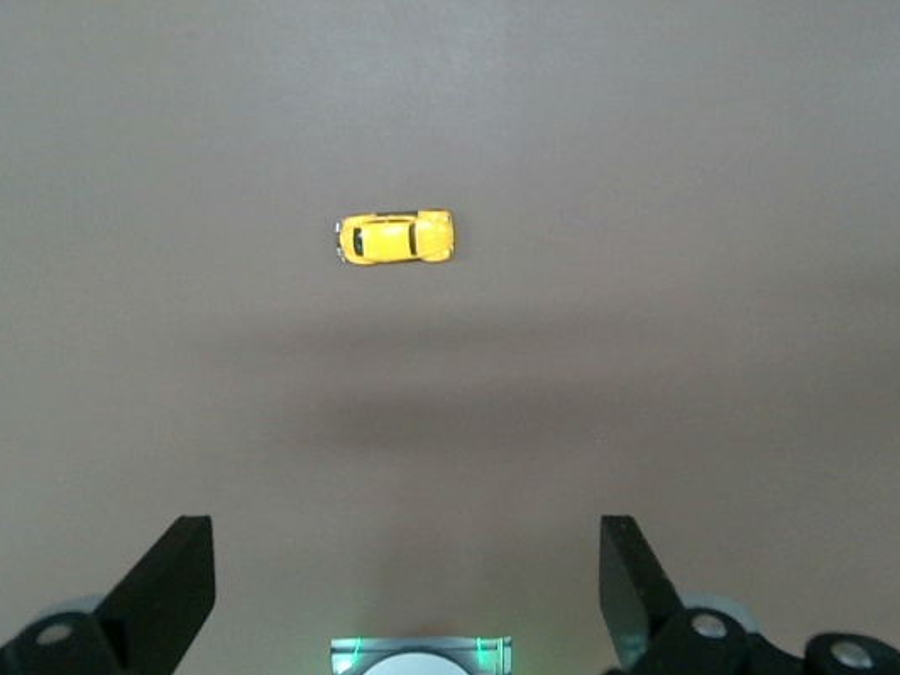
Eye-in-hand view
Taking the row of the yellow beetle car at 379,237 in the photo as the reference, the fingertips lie below it.
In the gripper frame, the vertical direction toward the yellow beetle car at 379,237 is up.
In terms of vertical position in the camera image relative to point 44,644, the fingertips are further up.
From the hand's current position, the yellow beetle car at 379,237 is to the left.
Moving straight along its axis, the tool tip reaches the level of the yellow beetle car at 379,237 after 17.0in.
